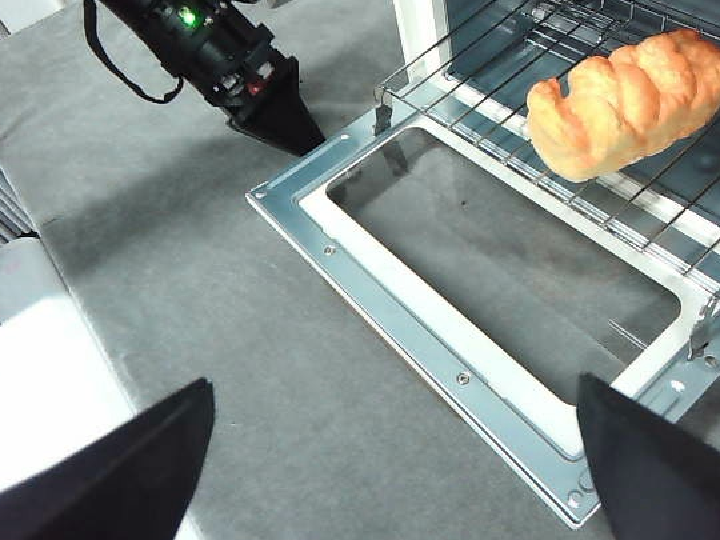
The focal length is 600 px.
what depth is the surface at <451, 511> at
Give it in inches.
12.5 inches
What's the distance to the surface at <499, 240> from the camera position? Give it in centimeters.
40.7 centimeters
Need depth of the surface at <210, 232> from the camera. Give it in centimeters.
47.0 centimeters
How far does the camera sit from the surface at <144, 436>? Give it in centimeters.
9.8 centimeters
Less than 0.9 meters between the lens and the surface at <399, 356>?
yes
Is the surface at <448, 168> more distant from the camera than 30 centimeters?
yes
